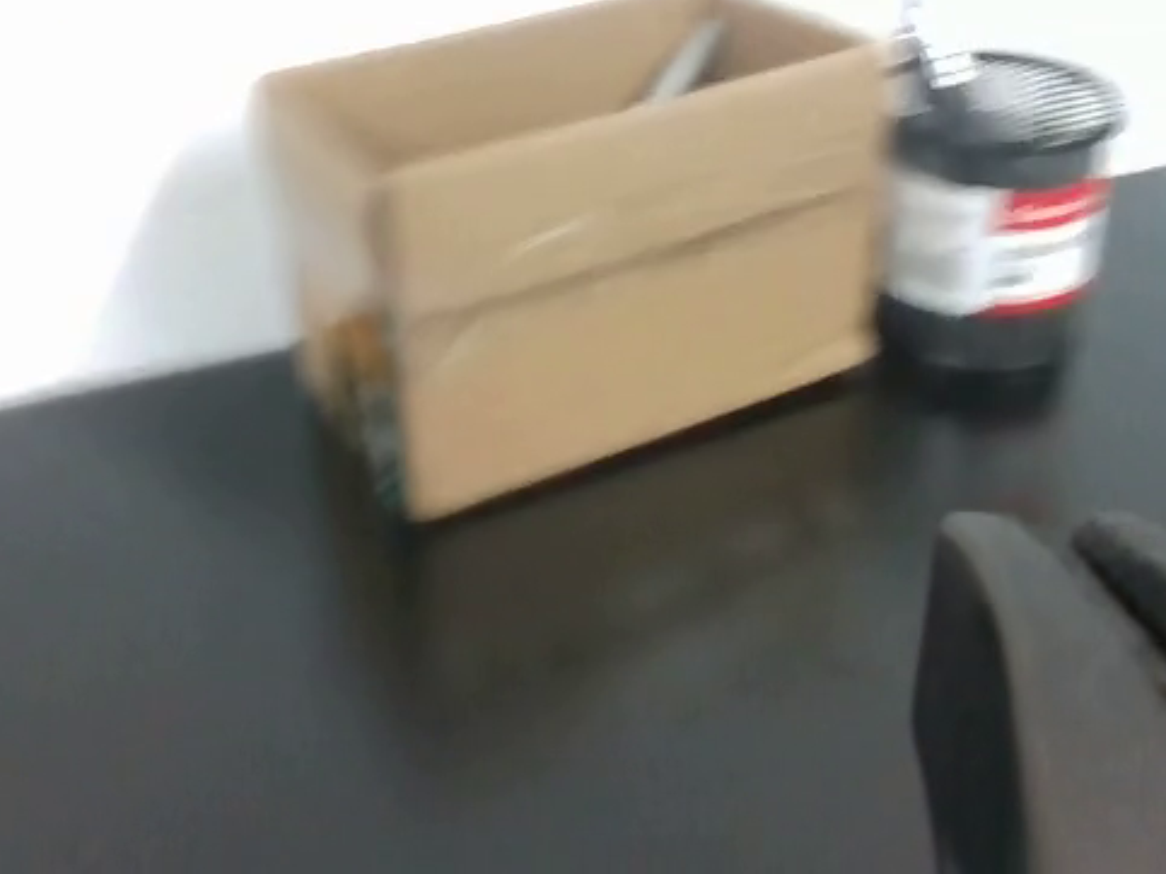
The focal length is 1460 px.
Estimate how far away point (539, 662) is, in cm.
45.0
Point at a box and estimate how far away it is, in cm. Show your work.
Position in the image: (614, 283)
Edges: (295, 309), (879, 180)
Size in pixels = √((879 − 295)² + (309 − 180)²) = 598 px
Physical size ≈ 22.0 cm
Distance from the camera = focal length × physical size ÷ size in pixels = 1460 × 22.0 ÷ 598 = 53.7 cm
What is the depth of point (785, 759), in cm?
41.2
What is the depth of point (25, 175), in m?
0.560
